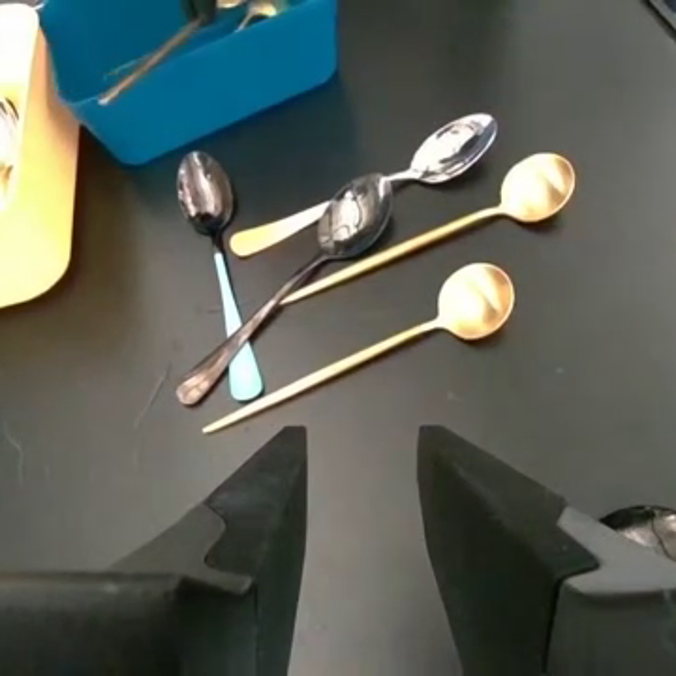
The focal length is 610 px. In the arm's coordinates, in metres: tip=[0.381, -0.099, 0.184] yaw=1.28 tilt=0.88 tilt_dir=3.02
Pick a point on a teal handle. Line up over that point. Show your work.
Teal handle: pixel (246, 384)
Where the gripper would land: (413, 589)
Gap right in the picture ≈ -0.080 m
Gap up in the picture ≈ 0.106 m
Picture right, in the arm's axes = (cos(yaw), sin(yaw)) = (cos(1.28), sin(1.28)) = (0.287, 0.958)
Picture up, in the arm's axes = (-sin(yaw), cos(yaw)) = (-0.958, 0.287)
Move = gap right * picture right + gap up * picture up = -0.080 * (0.287, 0.958) + 0.106 * (-0.958, 0.287) = (-0.125, -0.046) m
Goal = tip + move = (0.381, -0.099) + (-0.125, -0.046) = (0.256, -0.145) m
Distance to move = sqrt((-0.125)^2 + (-0.046)^2) = 0.133 m
Lined up before moving (within 0.02 m)? 0.133 >= 0.02, so no
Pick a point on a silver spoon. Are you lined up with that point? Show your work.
Silver spoon: pixel (451, 151)
Where the gripper would land: (413, 589)
Gap right in the picture ≈ 0.044 m
Gap up in the picture ≈ 0.236 m
Picture right, in the arm's axes = (cos(yaw), sin(yaw)) = (cos(1.28), sin(1.28)) = (0.287, 0.958)
Picture up, in the arm's axes = (-sin(yaw), cos(yaw)) = (-0.958, 0.287)
Move = gap right * picture right + gap up * picture up = 0.044 * (0.287, 0.958) + 0.236 * (-0.958, 0.287) = (-0.213, 0.110) m
Goal = tip + move = (0.381, -0.099) + (-0.213, 0.110) = (0.168, 0.011) m
Distance to move = sqrt((-0.213)^2 + 0.110^2) = 0.240 m
Lined up (within 0.02 m)? 0.240 >= 0.02, so no
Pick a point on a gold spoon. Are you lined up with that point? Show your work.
Gold spoon: pixel (476, 301)
Where the gripper would land: (413, 589)
Gap right in the picture ≈ 0.044 m
Gap up in the picture ≈ 0.133 m
Picture right, in the arm's axes = (cos(yaw), sin(yaw)) = (cos(1.28), sin(1.28)) = (0.287, 0.958)
Picture up, in the arm's axes = (-sin(yaw), cos(yaw)) = (-0.958, 0.287)
Move = gap right * picture right + gap up * picture up = 0.044 * (0.287, 0.958) + 0.133 * (-0.958, 0.287) = (-0.115, 0.080) m
Goal = tip + move = (0.381, -0.099) + (-0.115, 0.080) = (0.266, -0.019) m
Distance to move = sqrt((-0.115)^2 + 0.080^2) = 0.140 m
Lined up (within 0.02 m)? 0.140 >= 0.02, so no
